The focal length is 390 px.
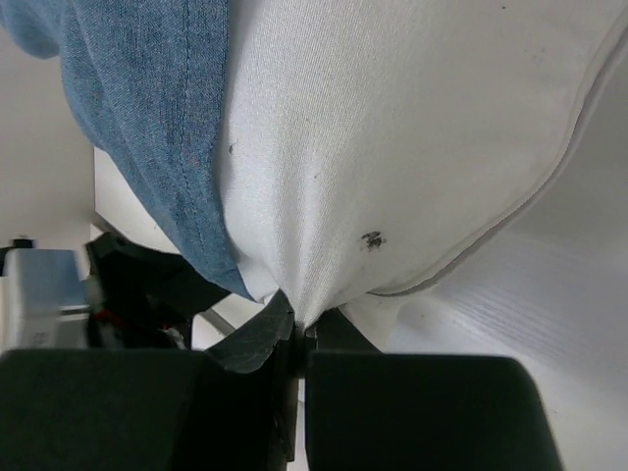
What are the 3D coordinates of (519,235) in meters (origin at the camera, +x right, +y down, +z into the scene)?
(0.122, 0.002, 0.237)

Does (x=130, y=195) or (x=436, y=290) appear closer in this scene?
(x=436, y=290)

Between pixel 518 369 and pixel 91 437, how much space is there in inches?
1.41

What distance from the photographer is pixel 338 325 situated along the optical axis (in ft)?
0.306

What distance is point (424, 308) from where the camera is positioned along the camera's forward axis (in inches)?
11.39

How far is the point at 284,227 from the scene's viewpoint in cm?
10.4

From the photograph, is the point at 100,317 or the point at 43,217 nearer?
the point at 100,317

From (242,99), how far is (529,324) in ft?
0.740

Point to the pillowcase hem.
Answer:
(146, 127)

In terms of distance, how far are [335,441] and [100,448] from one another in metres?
0.018

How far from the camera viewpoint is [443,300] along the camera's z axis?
0.913ft

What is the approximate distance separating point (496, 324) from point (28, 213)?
779 mm

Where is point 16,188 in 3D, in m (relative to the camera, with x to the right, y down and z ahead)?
(-0.531, -0.076, 0.659)

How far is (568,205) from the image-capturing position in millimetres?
217

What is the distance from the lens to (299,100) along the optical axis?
9.5cm

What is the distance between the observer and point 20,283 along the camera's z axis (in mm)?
150

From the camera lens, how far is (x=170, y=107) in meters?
0.106

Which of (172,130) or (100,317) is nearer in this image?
(172,130)
